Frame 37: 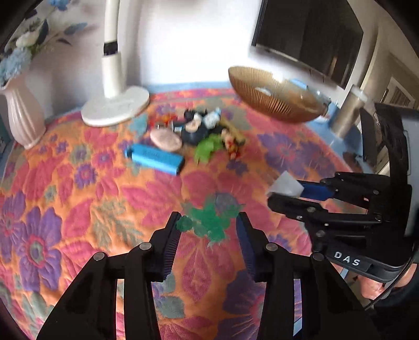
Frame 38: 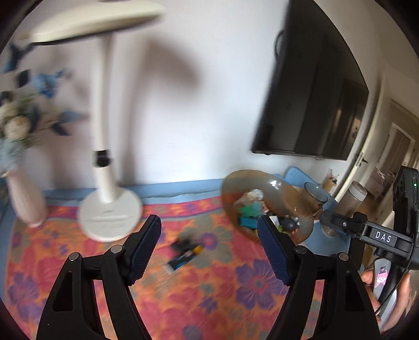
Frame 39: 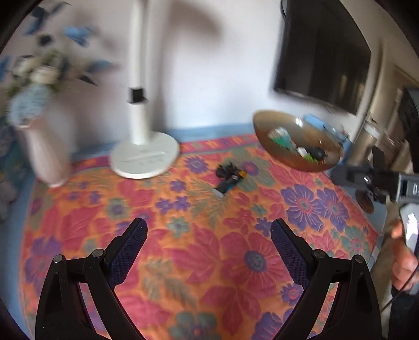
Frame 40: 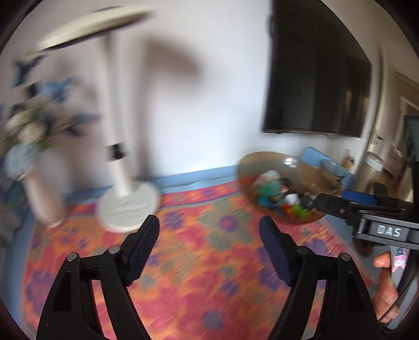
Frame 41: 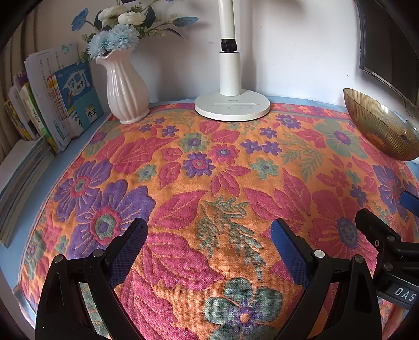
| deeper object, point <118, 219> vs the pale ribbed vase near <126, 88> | The pale ribbed vase near <126, 88>. |
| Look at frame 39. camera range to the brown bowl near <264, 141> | 0.338 metres. |
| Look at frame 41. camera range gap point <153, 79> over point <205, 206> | 0.221 metres. |
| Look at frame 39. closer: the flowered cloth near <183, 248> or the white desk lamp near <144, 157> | The flowered cloth. |
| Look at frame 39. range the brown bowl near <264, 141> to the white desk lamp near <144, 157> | 0.262 metres. |
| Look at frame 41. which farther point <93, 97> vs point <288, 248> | Point <93, 97>. |
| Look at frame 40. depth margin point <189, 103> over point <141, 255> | 0.308 metres. |
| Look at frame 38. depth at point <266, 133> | 0.384 metres. |
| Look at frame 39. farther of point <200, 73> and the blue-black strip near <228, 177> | Point <200, 73>. |
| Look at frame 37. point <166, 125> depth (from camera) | 0.254 metres. |
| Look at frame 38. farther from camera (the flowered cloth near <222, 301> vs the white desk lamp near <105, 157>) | The white desk lamp. |
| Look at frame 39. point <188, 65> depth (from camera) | 0.342 metres. |
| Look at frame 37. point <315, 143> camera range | 0.316 metres. |
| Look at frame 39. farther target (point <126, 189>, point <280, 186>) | Point <280, 186>. |
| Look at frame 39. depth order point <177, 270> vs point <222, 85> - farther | Point <222, 85>. |
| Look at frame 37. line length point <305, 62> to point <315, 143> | 0.390 metres. |
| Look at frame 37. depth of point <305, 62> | 0.418 metres. |
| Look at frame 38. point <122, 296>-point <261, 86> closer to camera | Point <122, 296>. |
